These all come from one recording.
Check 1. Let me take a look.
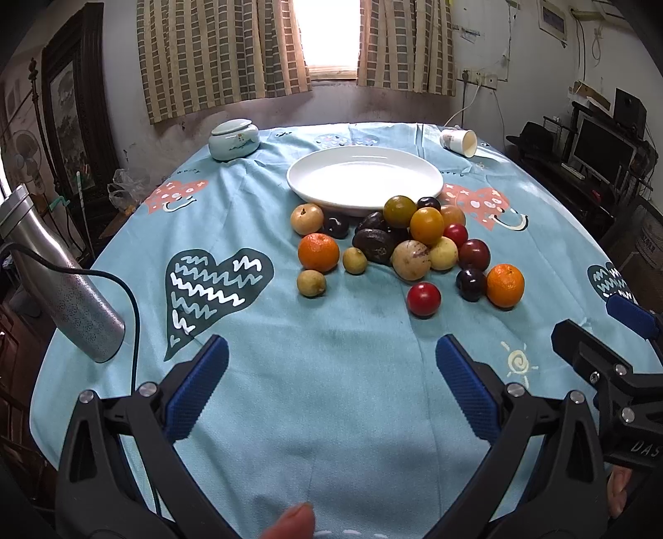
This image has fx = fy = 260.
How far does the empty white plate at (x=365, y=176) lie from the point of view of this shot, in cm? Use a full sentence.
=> The camera is separated from the empty white plate at (x=365, y=176) by 43.4 centimetres.
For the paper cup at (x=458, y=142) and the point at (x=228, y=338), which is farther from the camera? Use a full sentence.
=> Depth comparison of the paper cup at (x=458, y=142) and the point at (x=228, y=338): the farther is the paper cup at (x=458, y=142).
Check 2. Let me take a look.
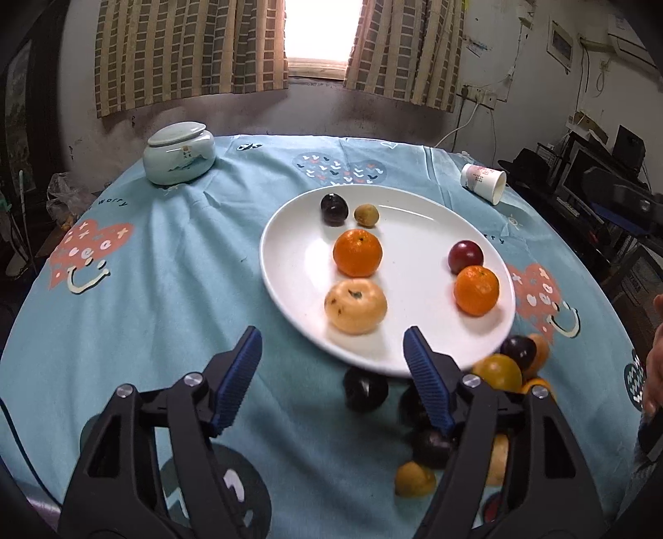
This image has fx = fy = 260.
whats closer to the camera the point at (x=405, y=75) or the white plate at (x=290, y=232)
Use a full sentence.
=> Measured from the camera, the closer of the point at (x=405, y=75) and the white plate at (x=290, y=232) is the white plate at (x=290, y=232).
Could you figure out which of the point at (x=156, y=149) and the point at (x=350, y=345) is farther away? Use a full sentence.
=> As for the point at (x=156, y=149) and the point at (x=350, y=345), the farther away is the point at (x=156, y=149).
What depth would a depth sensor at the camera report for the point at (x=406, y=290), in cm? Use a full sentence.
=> The point at (x=406, y=290) has a depth from the camera of 23.2 centimetres.
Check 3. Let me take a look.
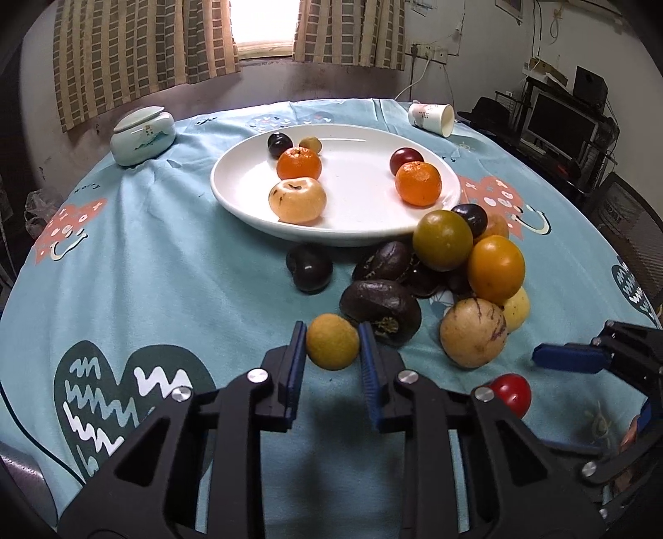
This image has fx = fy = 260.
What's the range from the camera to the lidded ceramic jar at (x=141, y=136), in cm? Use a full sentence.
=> The lidded ceramic jar at (x=141, y=136) sits 30.0 centimetres from the camera.
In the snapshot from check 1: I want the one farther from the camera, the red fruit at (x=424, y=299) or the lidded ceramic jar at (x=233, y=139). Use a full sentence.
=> Between the red fruit at (x=424, y=299) and the lidded ceramic jar at (x=233, y=139), the more distant from the lens is the lidded ceramic jar.
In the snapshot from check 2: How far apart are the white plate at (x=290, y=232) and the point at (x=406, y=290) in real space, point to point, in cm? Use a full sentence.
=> From the white plate at (x=290, y=232) to the point at (x=406, y=290) it is 12.8 centimetres.
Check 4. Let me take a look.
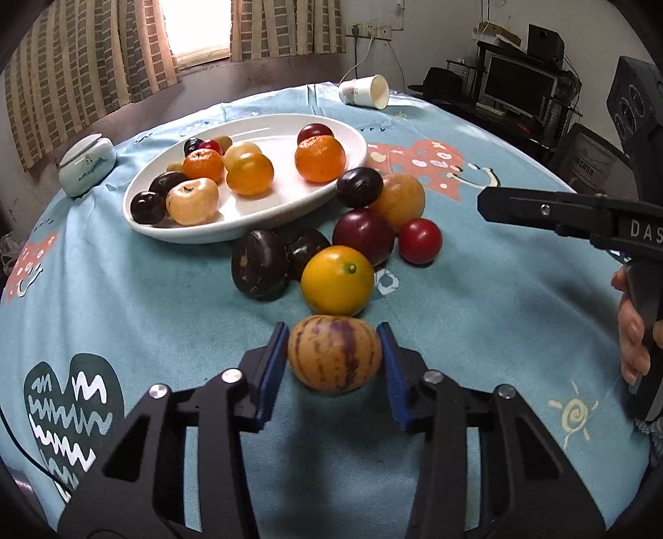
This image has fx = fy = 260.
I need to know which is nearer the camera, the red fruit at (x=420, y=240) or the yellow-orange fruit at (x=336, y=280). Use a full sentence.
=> Of the yellow-orange fruit at (x=336, y=280) and the red fruit at (x=420, y=240), the one nearer the lens is the yellow-orange fruit.
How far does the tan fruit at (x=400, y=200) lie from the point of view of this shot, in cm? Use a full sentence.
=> Seen from the camera, the tan fruit at (x=400, y=200) lies at a depth of 16.3 centimetres.
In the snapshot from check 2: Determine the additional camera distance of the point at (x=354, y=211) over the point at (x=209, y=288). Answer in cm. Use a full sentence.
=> How much farther the point at (x=354, y=211) is than the point at (x=209, y=288) from the camera: 9.8 centimetres.
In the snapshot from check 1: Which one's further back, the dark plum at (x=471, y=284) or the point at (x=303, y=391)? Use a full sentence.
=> Between the dark plum at (x=471, y=284) and the point at (x=303, y=391), the one lying at greater depth is the dark plum at (x=471, y=284).
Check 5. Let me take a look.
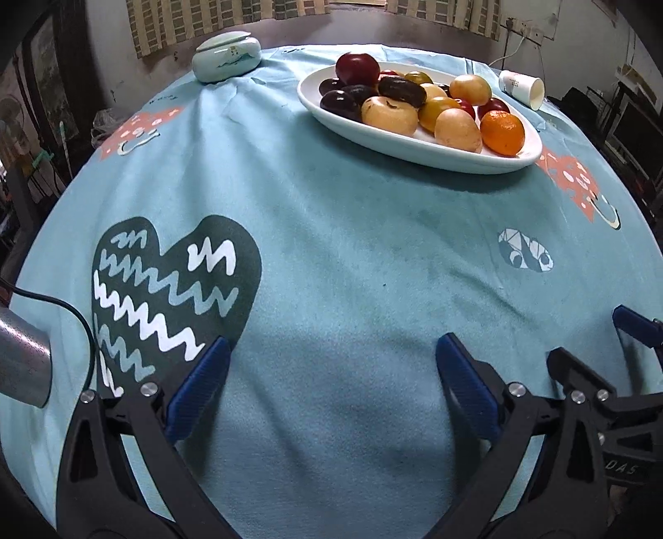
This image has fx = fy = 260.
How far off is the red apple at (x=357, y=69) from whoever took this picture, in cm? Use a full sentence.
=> The range from the camera to the red apple at (x=357, y=69) is 17.7 centimetres.
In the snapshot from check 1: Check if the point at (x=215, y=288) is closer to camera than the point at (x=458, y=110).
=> Yes.
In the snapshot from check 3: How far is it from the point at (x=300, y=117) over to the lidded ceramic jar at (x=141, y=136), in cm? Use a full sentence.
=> As the crow flies, the point at (x=300, y=117) to the lidded ceramic jar at (x=141, y=136) is 30.1 centimetres.
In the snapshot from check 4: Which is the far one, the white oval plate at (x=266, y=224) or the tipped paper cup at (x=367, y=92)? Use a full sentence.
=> Comparing the white oval plate at (x=266, y=224) with the tipped paper cup at (x=367, y=92), the object at greater depth is the tipped paper cup.
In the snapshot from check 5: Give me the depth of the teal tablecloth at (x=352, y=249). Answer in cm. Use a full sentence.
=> The depth of the teal tablecloth at (x=352, y=249) is 13.9 centimetres.
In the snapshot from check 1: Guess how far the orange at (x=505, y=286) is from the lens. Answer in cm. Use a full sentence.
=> The z-distance from the camera to the orange at (x=505, y=286) is 21.0 centimetres.
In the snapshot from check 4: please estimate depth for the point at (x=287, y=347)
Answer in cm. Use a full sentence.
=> From the lens, the point at (x=287, y=347) is about 10.6 centimetres away.
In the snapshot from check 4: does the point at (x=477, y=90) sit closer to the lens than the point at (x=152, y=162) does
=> No.
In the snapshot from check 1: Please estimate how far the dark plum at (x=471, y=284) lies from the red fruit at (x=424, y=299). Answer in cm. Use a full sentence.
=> The dark plum at (x=471, y=284) and the red fruit at (x=424, y=299) sit about 6.0 centimetres from each other.
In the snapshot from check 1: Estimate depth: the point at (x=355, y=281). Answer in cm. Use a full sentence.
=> The point at (x=355, y=281) lies at roughly 26.5 centimetres from the camera.
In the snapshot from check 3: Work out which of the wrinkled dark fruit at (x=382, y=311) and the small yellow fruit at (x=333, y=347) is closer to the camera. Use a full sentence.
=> When the wrinkled dark fruit at (x=382, y=311) and the small yellow fruit at (x=333, y=347) are compared by distance to the camera, the closer is the small yellow fruit.
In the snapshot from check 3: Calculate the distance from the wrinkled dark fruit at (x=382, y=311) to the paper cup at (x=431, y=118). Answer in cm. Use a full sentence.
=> The vector from the wrinkled dark fruit at (x=382, y=311) to the paper cup at (x=431, y=118) has a length of 45.5 centimetres.
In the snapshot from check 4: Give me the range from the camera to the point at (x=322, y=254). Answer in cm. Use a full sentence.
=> The distance between the lens and the point at (x=322, y=254) is 12.6 centimetres.
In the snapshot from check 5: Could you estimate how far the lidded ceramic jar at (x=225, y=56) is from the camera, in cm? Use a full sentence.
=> The depth of the lidded ceramic jar at (x=225, y=56) is 30.2 centimetres.
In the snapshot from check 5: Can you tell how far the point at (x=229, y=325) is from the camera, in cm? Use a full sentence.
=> From the look of it, the point at (x=229, y=325) is 11.5 centimetres from the camera.
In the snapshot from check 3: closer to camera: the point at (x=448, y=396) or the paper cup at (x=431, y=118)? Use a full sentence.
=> Looking at the point at (x=448, y=396) and the paper cup at (x=431, y=118), what sits nearer the lens is the point at (x=448, y=396).
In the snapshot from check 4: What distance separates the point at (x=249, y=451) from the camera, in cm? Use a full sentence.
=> The distance from the camera to the point at (x=249, y=451) is 9.1 centimetres.
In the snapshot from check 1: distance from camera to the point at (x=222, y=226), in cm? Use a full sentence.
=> The estimated depth of the point at (x=222, y=226) from the camera is 34.7 centimetres.
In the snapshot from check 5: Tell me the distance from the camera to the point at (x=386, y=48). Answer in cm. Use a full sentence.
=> The point at (x=386, y=48) appears at a camera distance of 39.5 centimetres.
